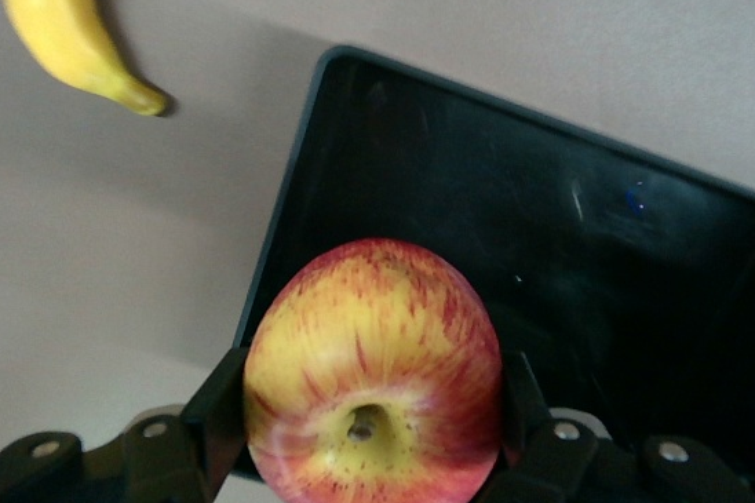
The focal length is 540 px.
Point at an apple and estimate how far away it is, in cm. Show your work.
Position in the image: (375, 382)
Edges: (244, 375), (500, 375)
Apparent span = 500 - 244 = 256 px
Actual span ≈ 6.6 cm
Distance = focal length × actual span / apparent span = 540 × 6.6 / 256 = 13.9 cm
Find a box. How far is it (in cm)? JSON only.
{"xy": [558, 250], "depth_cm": 36.6}
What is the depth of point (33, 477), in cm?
9.5
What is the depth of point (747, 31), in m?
0.322
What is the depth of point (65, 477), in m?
0.102
